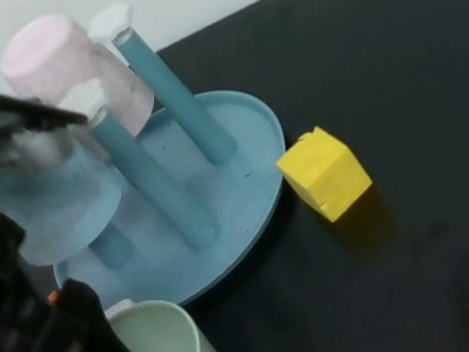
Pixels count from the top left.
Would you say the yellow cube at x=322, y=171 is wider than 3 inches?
no

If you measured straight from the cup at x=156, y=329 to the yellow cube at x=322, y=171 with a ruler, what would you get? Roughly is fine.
4 inches

